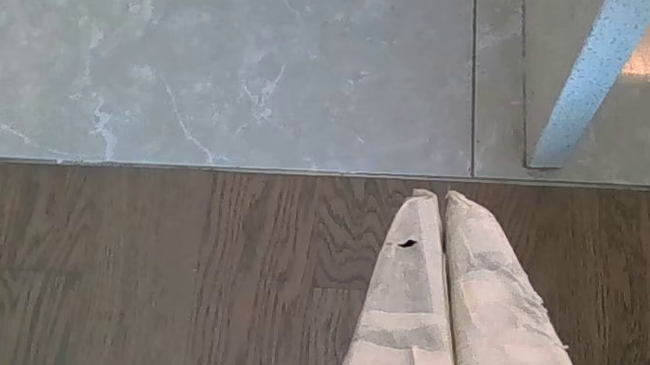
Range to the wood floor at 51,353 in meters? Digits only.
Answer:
0.708
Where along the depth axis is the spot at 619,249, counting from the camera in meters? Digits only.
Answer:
0.686
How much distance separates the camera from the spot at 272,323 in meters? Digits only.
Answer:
0.698
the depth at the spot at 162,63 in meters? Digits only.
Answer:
0.839
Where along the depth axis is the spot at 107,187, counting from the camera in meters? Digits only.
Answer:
0.777
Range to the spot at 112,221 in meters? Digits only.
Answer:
0.760
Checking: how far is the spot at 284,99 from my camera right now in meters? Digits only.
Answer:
0.802
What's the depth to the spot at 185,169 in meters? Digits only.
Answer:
0.776
